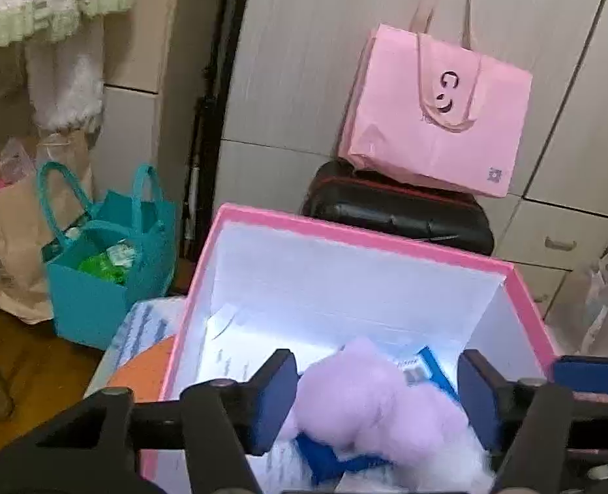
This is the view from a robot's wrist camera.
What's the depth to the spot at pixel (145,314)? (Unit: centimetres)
36.3cm.

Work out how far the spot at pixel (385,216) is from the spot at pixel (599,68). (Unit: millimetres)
598mm.

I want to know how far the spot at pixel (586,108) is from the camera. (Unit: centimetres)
92.4cm.

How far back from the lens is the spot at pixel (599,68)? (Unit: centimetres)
86.7cm.

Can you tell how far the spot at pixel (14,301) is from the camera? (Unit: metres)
0.895m.

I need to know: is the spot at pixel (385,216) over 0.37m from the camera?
Yes.

